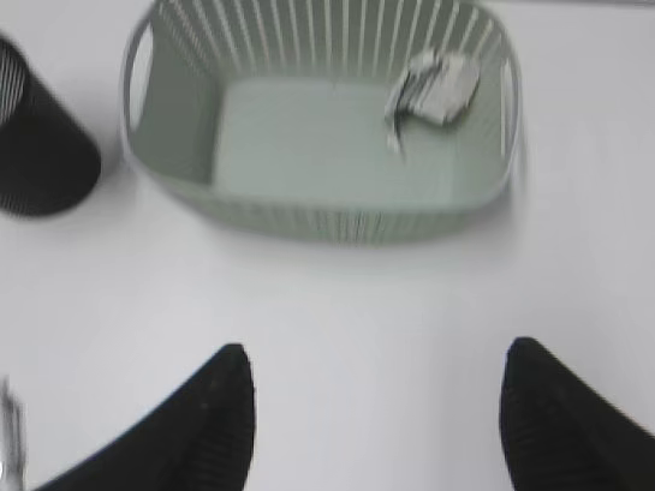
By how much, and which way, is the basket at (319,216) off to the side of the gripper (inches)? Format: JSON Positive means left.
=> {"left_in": 1.1}
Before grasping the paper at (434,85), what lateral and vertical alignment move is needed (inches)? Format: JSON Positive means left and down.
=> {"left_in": -1.5, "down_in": -0.9}
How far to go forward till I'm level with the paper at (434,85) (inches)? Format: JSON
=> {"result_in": 10.9}
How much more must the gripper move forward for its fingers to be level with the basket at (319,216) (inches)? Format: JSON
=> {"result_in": 7.6}
